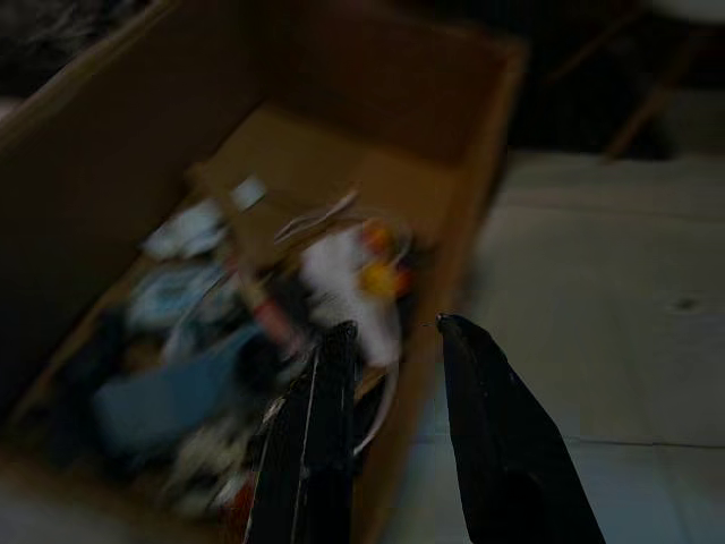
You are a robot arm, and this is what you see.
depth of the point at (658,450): 32.7 inches
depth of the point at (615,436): 32.9 inches
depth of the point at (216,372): 13.1 inches
